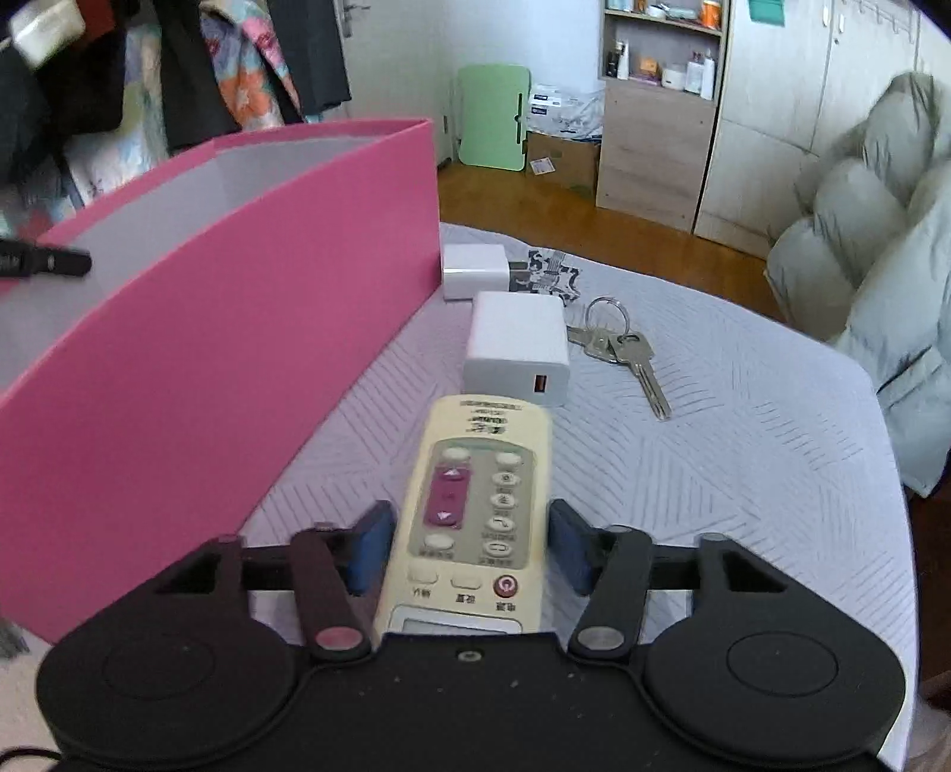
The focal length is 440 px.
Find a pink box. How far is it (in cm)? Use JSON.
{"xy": [259, 266], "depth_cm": 13.2}
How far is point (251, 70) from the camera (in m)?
0.705
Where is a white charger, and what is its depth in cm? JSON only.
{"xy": [516, 352], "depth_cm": 19.1}
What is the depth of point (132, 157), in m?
0.519
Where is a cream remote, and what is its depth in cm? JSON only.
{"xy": [467, 559], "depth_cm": 11.8}
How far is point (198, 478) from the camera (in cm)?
13.3
